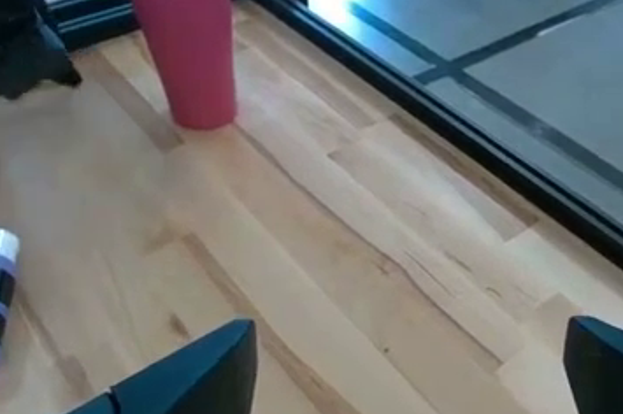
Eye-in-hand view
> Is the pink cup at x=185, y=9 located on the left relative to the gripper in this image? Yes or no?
yes
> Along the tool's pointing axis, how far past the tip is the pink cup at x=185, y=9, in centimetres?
35.5 centimetres
